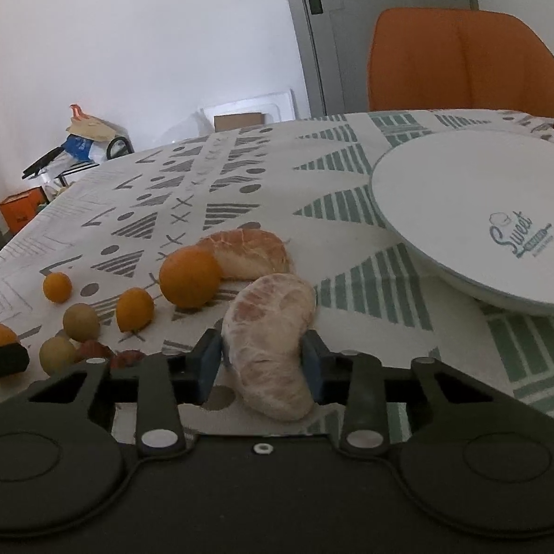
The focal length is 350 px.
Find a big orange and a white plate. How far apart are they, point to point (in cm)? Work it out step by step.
Big orange: at (189, 273), depth ~ 20.2 cm
White plate: at (517, 216), depth ~ 20.5 cm
Gap in the image plane ~ 23.0 cm
Depth gap = 20.5 - 20.2 = 0.3 cm
Straight-line distance = sqrt(gap in the image plane**2 + depth gap**2) = sqrt(23.0**2 + 0.3**2) = 23.0 cm
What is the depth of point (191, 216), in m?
0.300
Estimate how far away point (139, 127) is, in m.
1.771
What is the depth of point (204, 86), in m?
1.592
